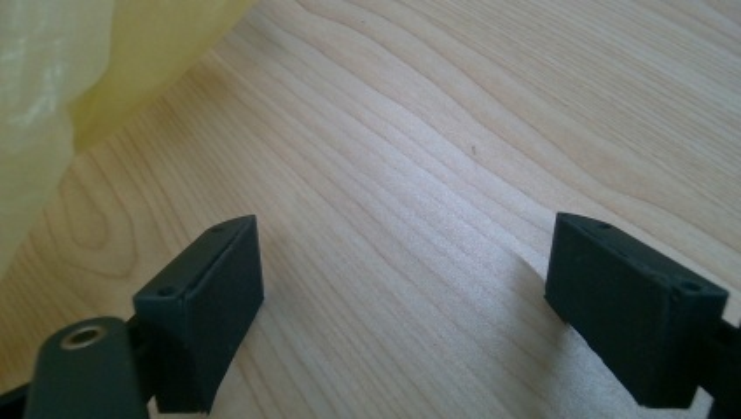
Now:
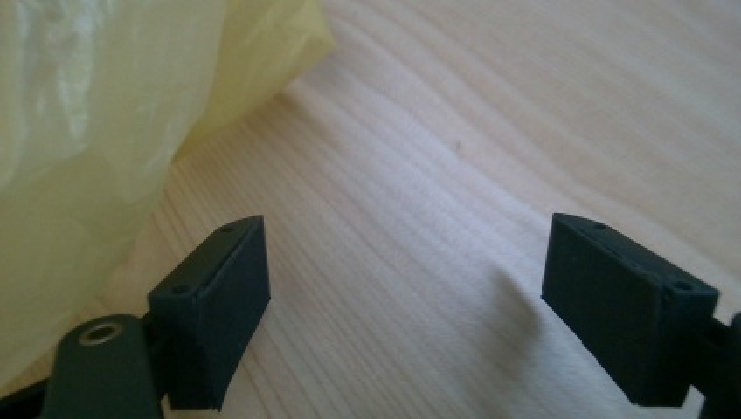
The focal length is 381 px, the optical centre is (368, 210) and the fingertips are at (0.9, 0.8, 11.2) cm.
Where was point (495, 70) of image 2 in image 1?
[509, 72]
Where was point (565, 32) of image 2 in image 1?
[581, 31]
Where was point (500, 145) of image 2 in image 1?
[518, 149]
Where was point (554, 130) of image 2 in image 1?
[575, 131]
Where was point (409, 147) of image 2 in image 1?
[422, 153]
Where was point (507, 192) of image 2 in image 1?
[527, 197]
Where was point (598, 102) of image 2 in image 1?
[620, 101]
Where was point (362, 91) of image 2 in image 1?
[372, 97]
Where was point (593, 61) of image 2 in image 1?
[613, 60]
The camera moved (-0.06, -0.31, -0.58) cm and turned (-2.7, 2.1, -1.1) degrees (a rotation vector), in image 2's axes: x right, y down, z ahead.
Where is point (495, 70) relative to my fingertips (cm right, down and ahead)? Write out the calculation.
Same point in image 1: (509, 72)
Lens distortion: small
Corrected for the turn = (509, 72) rotated by (2.7, -2.1, 1.1) degrees = (499, 56)
Shift in y = 56 - 70 = -14 px
Pixels from centre = 56 - 210 = -154 px
Depth = (focal length · move down - pixels from centre · move ahead) / shift = (381 · (-0.31) - (-154) · (-0.58)) / (-14) = (-118.11 - 89.32) / (-14) = -207.43 / (-14) = 14.8 cm
Right of the camera = (x - centre x) · depth / focal length = (495 - 368) · 14.8 / 381 = 4.9 cm
Down from the camera = (y - centre y) · depth / focal length = (70 - 210) · 14.8 / 381 = -5.4 cm
Offset = (right, down, depth) - fingertips = (4.9, -5.4, 14.8) - (0.9, 0.8, 11.2) = (4.0, -6.2, 3.6) cm
Between the fingers? no
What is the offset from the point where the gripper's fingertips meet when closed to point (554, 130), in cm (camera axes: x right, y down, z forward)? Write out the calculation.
Same point in image 1: (575, 131)
Lens distortion: small
Corrected for the turn = (575, 131) rotated by (2.7, -2.1, 1.1) degrees = (561, 118)
Shift in y = 118 - 130 = -12 px
Pixels from centre = 118 - 210 = -92 px
Depth = (focal length · move down - pixels from centre · move ahead) / shift = (381 · (-0.31) - (-92) · (-0.58)) / (-12) = (-118.11 - 53.36) / (-12) = -171.47 / (-12) = 14.3 cm
Right of the camera = (x - centre x) · depth / focal length = (554 - 368) · 14.3 / 381 = 7.0 cm
Down from the camera = (y - centre y) · depth / focal length = (130 - 210) · 14.3 / 381 = -3.0 cm
Offset = (right, down, depth) - fingertips = (7.0, -3.0, 14.3) - (0.9, 0.8, 11.2) = (6.1, -3.8, 3.1) cm
Between the fingers? no
